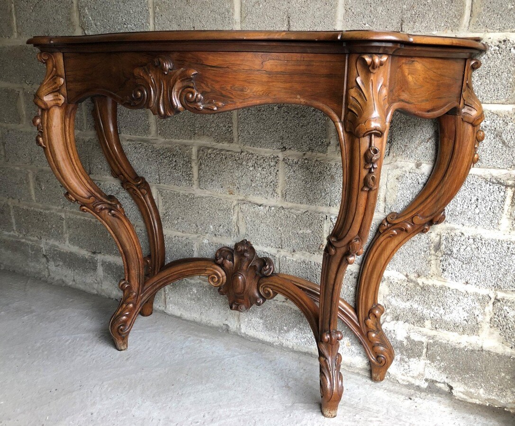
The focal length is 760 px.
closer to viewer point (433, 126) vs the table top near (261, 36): The table top near (261, 36)
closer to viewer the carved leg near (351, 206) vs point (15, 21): The carved leg near (351, 206)
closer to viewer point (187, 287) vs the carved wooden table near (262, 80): The carved wooden table near (262, 80)
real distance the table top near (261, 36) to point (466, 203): 69 centimetres
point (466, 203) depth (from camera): 187 centimetres
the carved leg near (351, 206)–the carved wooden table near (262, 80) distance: 33 centimetres
